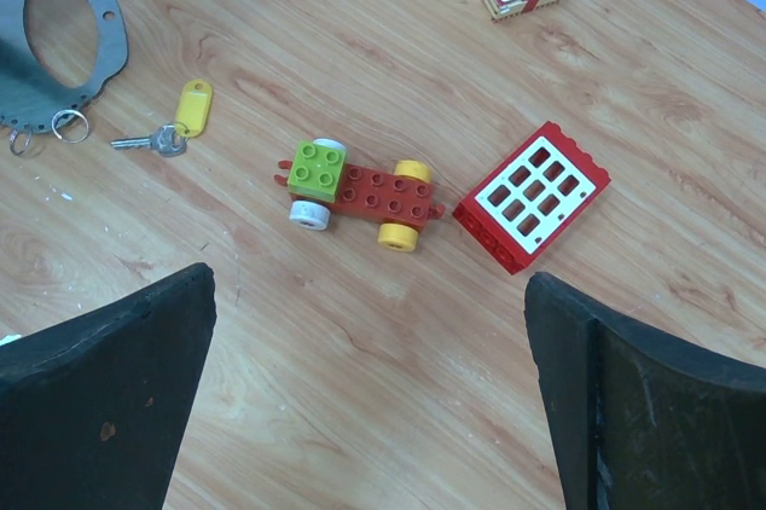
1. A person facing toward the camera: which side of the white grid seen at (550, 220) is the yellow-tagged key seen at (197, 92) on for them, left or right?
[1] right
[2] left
[1] right
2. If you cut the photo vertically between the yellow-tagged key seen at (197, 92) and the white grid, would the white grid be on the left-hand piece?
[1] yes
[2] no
[2] no
